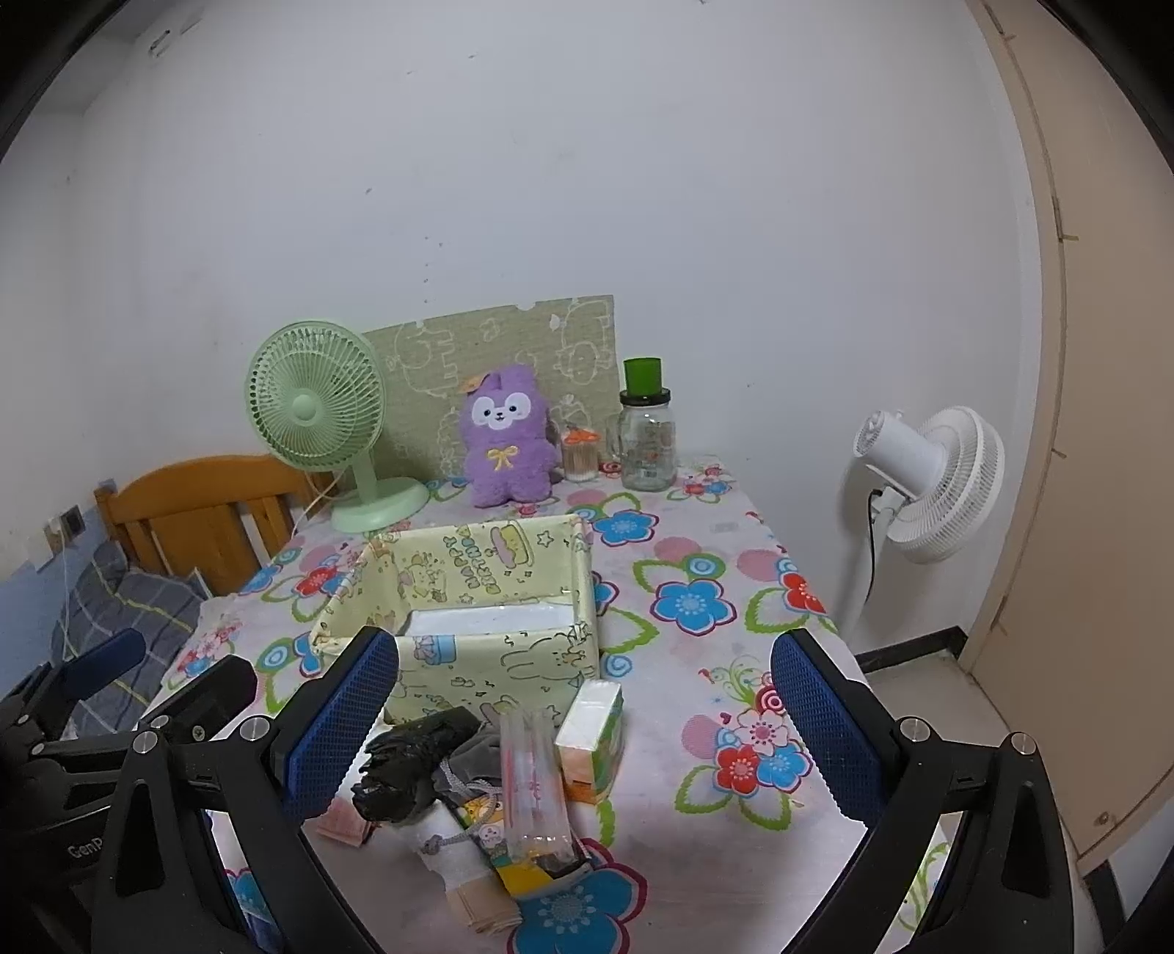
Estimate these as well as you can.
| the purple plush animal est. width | 12 cm. |
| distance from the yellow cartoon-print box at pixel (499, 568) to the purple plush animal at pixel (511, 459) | 27 cm. |
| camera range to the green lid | 59 cm. |
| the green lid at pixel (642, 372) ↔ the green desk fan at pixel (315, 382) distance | 44 cm. |
